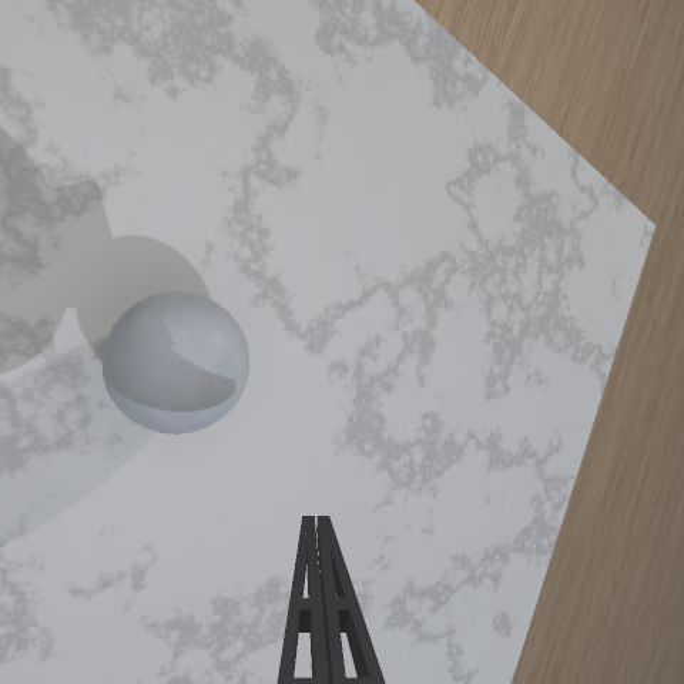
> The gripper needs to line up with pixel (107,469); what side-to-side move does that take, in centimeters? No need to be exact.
left 10 centimeters
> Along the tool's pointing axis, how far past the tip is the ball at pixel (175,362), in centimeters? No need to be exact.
roughly 4 centimeters
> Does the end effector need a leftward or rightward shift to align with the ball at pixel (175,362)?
left
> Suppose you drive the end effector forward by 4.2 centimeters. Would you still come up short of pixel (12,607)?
no
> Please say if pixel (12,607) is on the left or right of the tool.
left
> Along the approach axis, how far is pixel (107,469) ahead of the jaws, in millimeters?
roughly 63 millimeters
